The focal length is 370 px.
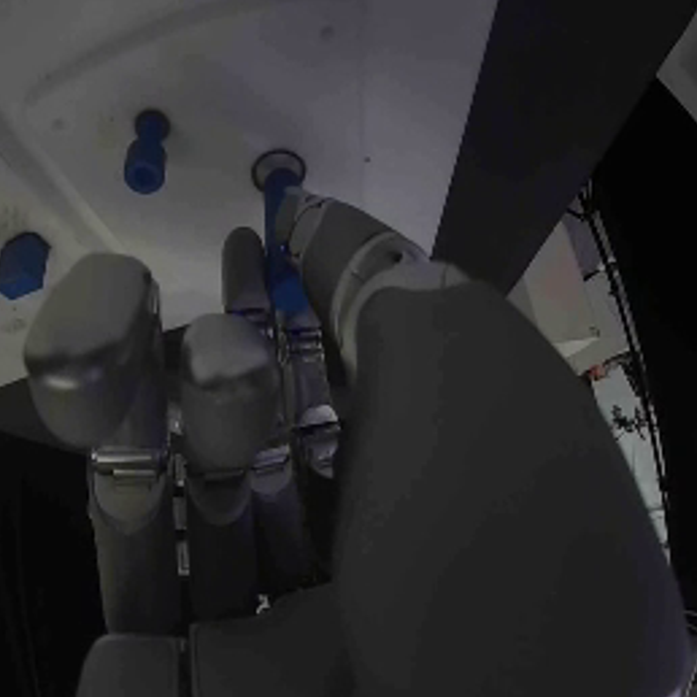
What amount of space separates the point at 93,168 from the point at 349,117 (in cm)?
9.7

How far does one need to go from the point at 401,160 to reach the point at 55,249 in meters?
0.16

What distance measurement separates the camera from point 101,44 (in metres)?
0.08

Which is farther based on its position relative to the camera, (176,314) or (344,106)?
(176,314)

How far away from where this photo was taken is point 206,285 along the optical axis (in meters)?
0.20

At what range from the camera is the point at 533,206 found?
0.21m

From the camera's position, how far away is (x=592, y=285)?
89.21 inches

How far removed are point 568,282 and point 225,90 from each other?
1.71 m

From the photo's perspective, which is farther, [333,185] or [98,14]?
[333,185]

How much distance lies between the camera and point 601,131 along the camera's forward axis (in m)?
0.16

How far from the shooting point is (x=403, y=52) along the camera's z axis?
0.363ft

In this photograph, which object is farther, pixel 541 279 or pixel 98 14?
pixel 541 279

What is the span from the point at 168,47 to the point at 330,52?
0.162 ft

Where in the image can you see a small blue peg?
(276,209)

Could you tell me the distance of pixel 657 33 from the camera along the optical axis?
4.05 inches

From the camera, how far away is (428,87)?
0.408 ft

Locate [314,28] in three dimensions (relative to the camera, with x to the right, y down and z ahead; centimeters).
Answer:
(-1.1, -7.7, 9.3)

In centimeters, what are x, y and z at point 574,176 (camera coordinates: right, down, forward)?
(13.7, -8.6, 18.8)
